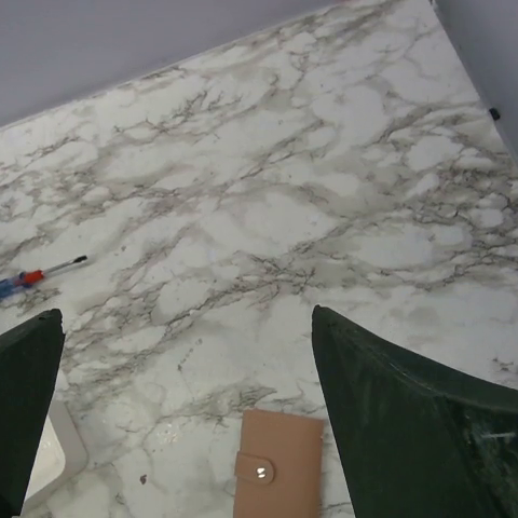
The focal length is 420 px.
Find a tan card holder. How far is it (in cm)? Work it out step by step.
Position in the image: (278, 458)
Endpoints: (236, 463), (321, 467)
Apparent span = sqrt((321 - 236)^2 + (467 - 463)^2) = 85 px
Physical span ≈ 7.7 cm
Distance from the camera = focal length * physical span / apparent span = 420 * 7.7 / 85 = 38.0 cm
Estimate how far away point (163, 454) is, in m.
0.45
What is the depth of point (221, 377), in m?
0.46
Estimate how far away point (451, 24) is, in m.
0.54
